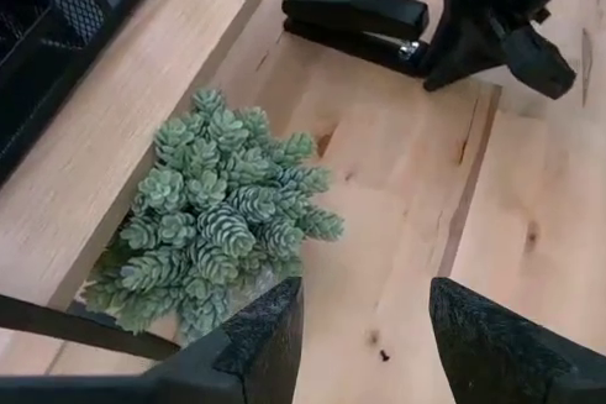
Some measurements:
Operator: side-to-side offset of the fuzzy green plant at pixel (214, 229) from fingertips
(in inches)
Robot: Left 2.6 inches.
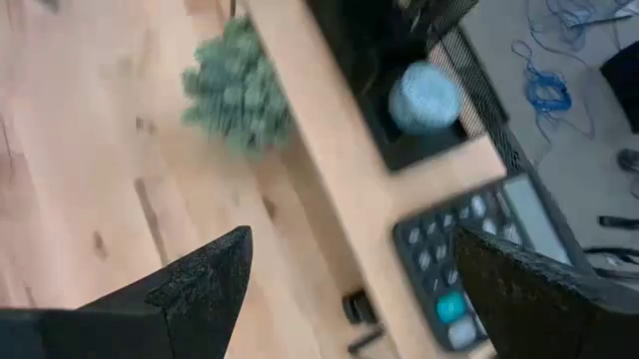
Operator: side-to-side offset of the organizer at pixel (374, 90) from fingertips
(in inches)
Robot: Right 1.6 inches.
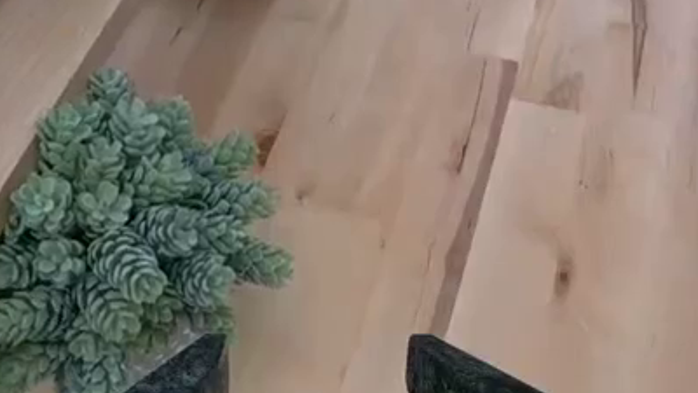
Operator: side-to-side offset of the fuzzy green plant at pixel (119, 257) from fingertips
(in inches)
Robot: Left 2.4 inches.
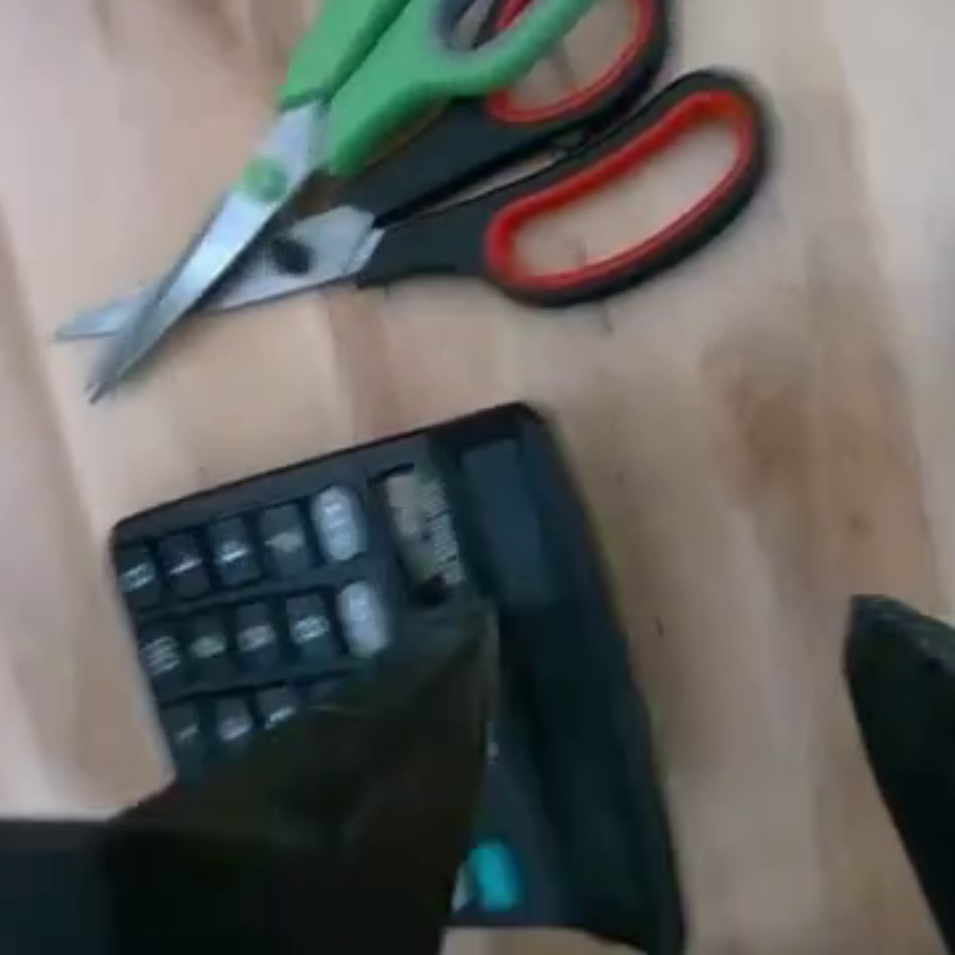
Operator: side-to-side offset of the green-handled scissors at pixel (399, 78) from fingertips
(in inches)
Robot: Left 2.0 inches.
